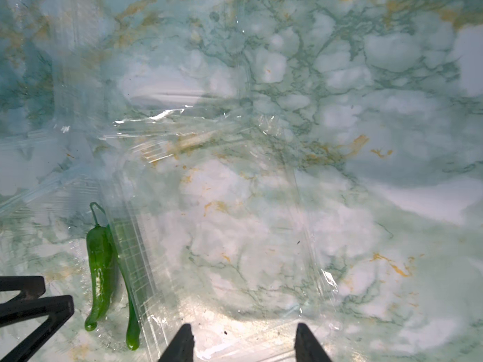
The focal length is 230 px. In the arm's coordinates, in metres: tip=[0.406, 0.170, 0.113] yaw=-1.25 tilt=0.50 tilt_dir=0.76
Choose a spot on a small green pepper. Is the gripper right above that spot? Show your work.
Small green pepper: at (102, 258)
Where the gripper would land: (263, 269)
Offset right in the picture ≈ -0.148 m
Offset up in the picture ≈ 0.001 m
Picture right, in the arm's axes = (cos(yaw), sin(yaw)) = (cos(-1.25), sin(-1.25)) = (0.315, -0.949)
Picture up, in the arm's axes = (-sin(yaw), cos(yaw)) = (0.949, 0.315)
Move = offset right * picture right + offset up * picture up = -0.148 * (0.315, -0.949) + 0.001 * (0.949, 0.315) = (-0.046, 0.141) m
New position = tip + move = (0.406, 0.170) + (-0.046, 0.141) = (0.360, 0.311) m
Distance to move = sqrt((-0.046)^2 + 0.141^2) = 0.148 m
Lined up (within 0.02 m)? 0.148 >= 0.02, so no
